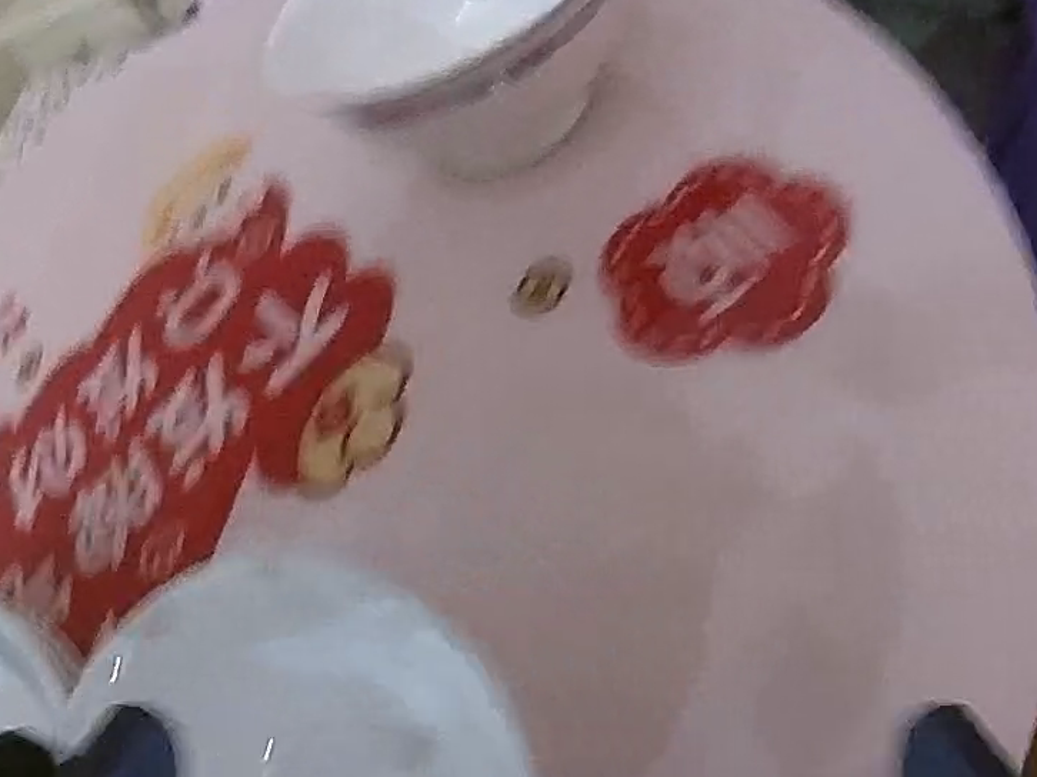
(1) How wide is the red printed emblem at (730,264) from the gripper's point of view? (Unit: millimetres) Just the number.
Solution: 74
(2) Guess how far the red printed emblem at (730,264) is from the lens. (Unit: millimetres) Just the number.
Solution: 245
